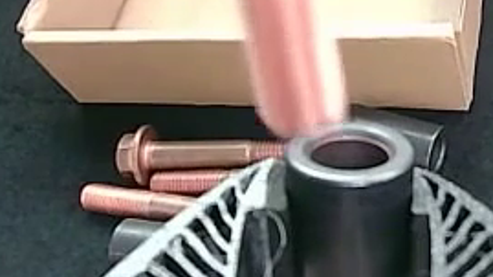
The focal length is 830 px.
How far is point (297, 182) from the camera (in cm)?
11.8
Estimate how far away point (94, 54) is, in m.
0.298
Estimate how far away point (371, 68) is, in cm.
28.1
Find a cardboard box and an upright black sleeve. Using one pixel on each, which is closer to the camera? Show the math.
Cardboard box: pixel (175, 68), depth ≈ 30.0 cm
Upright black sleeve: pixel (349, 257), depth ≈ 11.9 cm
Compare the depths: 11.9 < 30.0
Answer: upright black sleeve
